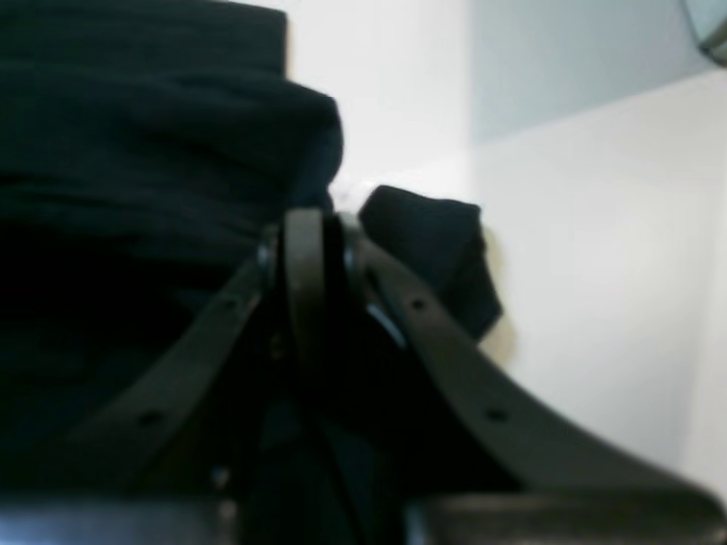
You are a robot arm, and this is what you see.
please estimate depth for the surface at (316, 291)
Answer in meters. 0.097 m.
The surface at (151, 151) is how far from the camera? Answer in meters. 0.138 m.
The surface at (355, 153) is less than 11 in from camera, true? Yes.
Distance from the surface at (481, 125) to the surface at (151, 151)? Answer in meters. 0.148 m.
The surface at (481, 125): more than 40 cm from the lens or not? No.
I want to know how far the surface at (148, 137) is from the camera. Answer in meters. 0.138 m.
